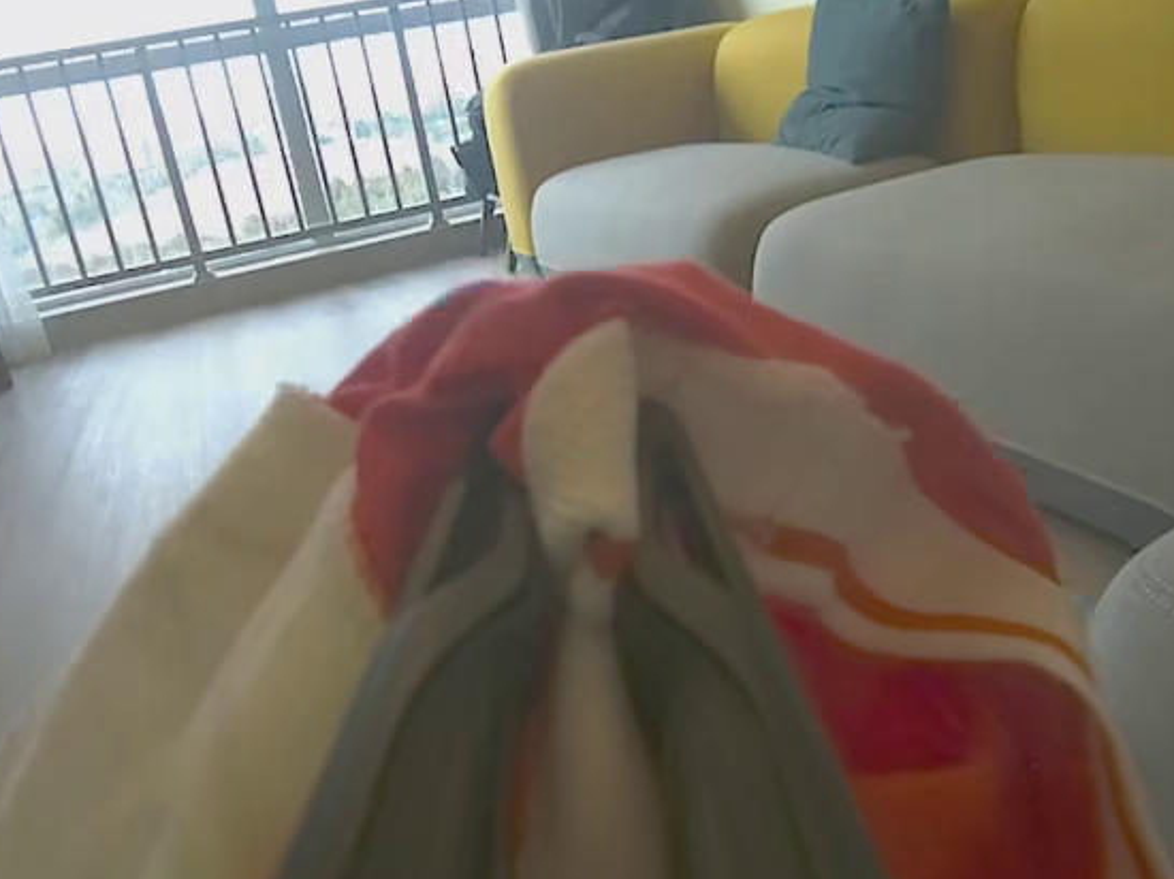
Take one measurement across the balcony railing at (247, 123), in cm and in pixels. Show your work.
Real size ≈ 75.6 cm
Edge pixels: (232, 24), (268, 252)
Size in the image = √((268 - 232)² + (252 - 24)²) = 231 px
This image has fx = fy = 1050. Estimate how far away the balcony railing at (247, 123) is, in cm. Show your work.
Depth = focal length · real size / size in the image = 1050 · 75.6 / 231 = 343.6 cm
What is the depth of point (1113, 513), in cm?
114.2
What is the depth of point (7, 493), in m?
2.043
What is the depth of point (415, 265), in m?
3.585
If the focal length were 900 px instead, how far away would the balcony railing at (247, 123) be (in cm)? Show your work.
Depth = focal length · real size / size in the image = 900 · 75.6 / 231 = 294.5 cm
